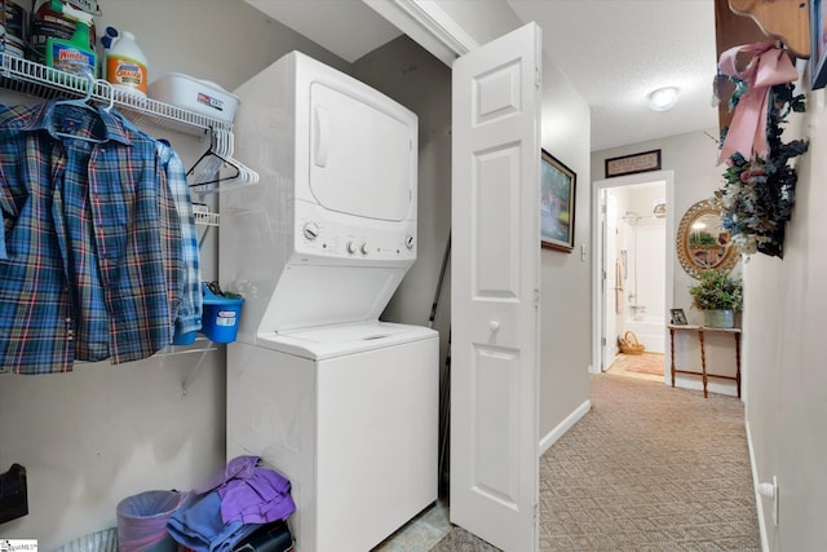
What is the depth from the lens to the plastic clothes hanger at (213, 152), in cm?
167.7
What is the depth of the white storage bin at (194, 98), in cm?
148.7
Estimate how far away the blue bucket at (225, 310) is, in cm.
150.2
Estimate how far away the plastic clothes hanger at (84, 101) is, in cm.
118.0
